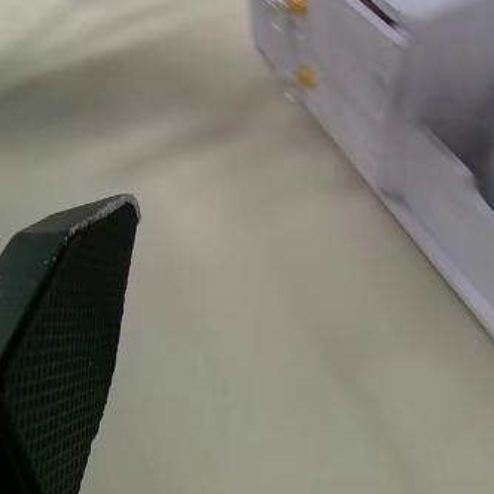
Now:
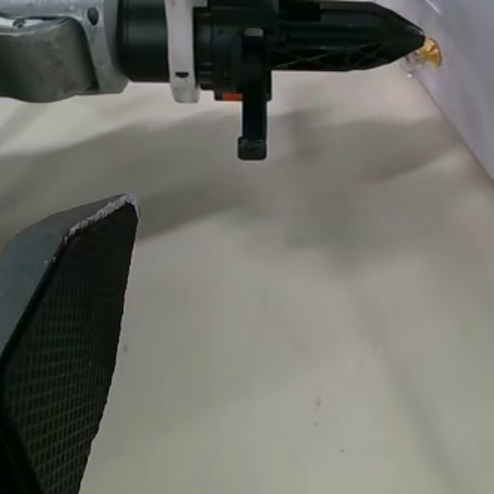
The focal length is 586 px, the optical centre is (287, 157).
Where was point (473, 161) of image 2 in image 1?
[350, 167]
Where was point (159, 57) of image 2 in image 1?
moved
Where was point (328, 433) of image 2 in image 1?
[236, 418]
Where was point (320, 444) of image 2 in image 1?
[229, 428]
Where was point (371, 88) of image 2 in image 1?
[258, 111]
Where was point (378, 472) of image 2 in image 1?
[282, 445]
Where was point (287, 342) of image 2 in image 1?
[195, 344]
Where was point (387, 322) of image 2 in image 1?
[283, 315]
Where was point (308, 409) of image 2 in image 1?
[217, 400]
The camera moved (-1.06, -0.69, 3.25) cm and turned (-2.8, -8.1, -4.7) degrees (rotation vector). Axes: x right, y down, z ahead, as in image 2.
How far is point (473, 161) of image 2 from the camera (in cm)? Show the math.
Same point in image 1: (350, 167)
Lens distortion: small
Without the rotation = (350, 167) rotated by (2.8, 8.1, 4.7) degrees = (436, 147)
Parallax in x = 436 - 473 = -37 px
Pixels from centre = 436 - 287 = 149 px
Depth = (focal length * move right - pixels from centre * move ahead) / parallax = (586 * (-1.06) - 149 * 3.25) / (-37) = (-621.16 - 484.25) / (-37) = -1105.41 / (-37) = 29.9 cm
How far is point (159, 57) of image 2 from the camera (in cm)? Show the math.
Same point in image 1: it moved, so can't triangulate
Estimated depth ~ 24.6 cm
